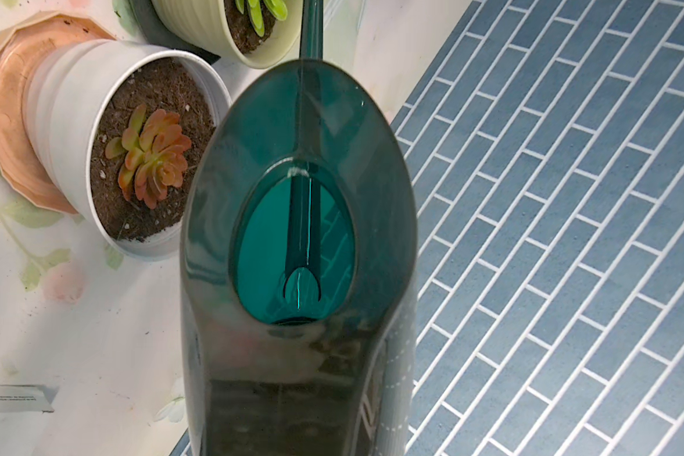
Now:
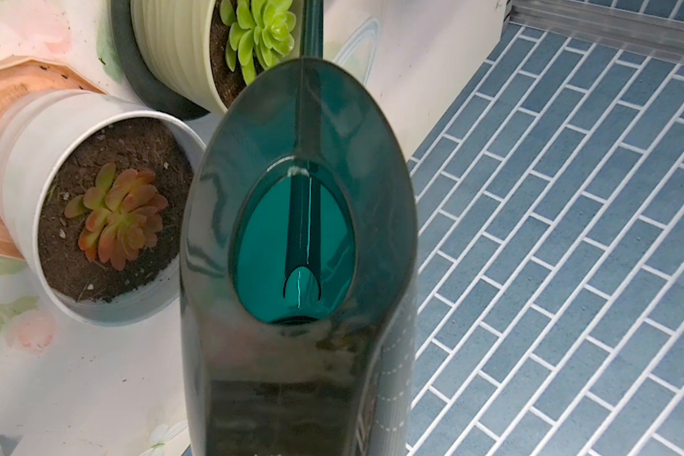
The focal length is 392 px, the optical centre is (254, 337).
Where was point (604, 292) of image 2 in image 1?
[594, 220]
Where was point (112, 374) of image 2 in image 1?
[136, 327]
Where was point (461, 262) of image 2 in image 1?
[458, 203]
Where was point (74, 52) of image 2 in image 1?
[92, 5]
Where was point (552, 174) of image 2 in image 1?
[543, 109]
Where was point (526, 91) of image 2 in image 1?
[515, 27]
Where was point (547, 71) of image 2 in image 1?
[536, 4]
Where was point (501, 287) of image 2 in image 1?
[496, 223]
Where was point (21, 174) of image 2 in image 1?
[68, 122]
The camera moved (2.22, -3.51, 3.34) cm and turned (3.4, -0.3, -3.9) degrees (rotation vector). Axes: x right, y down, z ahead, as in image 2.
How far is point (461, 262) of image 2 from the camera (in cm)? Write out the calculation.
Same point in image 1: (458, 203)
Lens distortion: small, but non-square pixels can throw off triangulation
Estimated depth ~ 66.5 cm
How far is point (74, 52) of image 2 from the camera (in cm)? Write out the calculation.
Same point in image 1: (92, 5)
Lens distortion: small, but non-square pixels can throw off triangulation
Estimated depth ~ 27.6 cm
